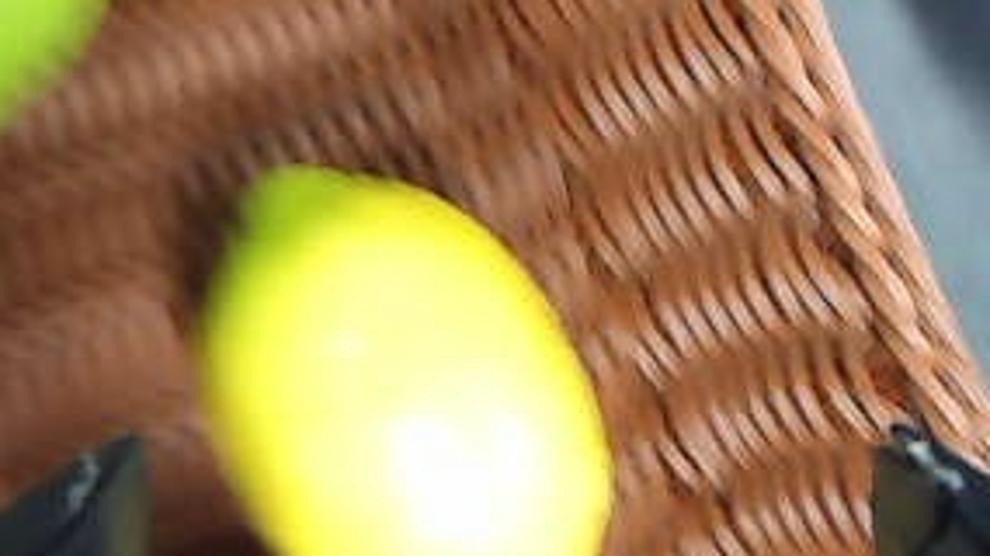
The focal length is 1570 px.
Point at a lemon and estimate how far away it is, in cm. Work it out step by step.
Position in the image: (404, 404)
Edge pixels: (229, 485), (558, 320)
Size in pixels = sqrt((558 - 229)^2 + (485 - 320)^2) = 368 px
Actual size ≈ 5.7 cm
Distance from the camera = focal length * actual size / size in pixels = 1570 * 5.7 / 368 = 24.3 cm
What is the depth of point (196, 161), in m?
0.284
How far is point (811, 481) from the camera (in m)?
0.276
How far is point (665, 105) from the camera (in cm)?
28.0
